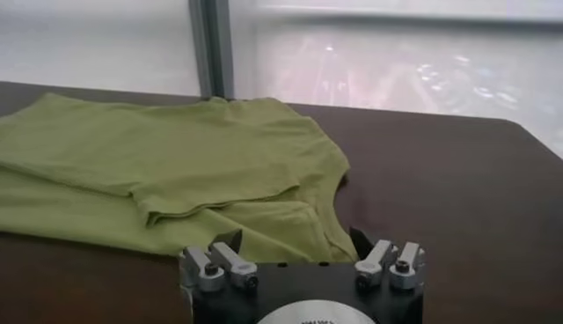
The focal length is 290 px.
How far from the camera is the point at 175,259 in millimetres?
268

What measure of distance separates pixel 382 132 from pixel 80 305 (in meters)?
0.462

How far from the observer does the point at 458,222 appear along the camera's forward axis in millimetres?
314

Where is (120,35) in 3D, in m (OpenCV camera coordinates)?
(-0.438, -0.352, 0.768)

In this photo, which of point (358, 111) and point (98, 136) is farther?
point (358, 111)

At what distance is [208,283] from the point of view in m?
0.143

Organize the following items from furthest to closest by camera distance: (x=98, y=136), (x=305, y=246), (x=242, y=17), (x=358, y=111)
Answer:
1. (x=242, y=17)
2. (x=358, y=111)
3. (x=98, y=136)
4. (x=305, y=246)

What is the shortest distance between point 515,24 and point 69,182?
0.844 meters

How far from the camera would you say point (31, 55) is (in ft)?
2.686

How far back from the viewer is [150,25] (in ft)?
2.456

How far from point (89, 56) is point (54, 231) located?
706mm

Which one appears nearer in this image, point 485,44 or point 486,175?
point 486,175

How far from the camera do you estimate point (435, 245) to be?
0.287m

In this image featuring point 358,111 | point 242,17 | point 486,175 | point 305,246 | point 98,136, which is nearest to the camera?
point 305,246

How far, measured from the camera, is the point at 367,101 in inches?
29.28

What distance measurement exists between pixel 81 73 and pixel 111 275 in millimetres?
810

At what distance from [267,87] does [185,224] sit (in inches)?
21.98

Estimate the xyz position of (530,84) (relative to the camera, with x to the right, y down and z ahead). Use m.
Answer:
(0.546, -0.182, 0.636)

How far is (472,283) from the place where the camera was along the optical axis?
0.250 m

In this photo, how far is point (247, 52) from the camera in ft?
2.455

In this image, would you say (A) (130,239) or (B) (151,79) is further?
(B) (151,79)

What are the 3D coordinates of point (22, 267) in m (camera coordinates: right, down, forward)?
(-0.237, 0.091, 0.261)

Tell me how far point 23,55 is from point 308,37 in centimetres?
81.4
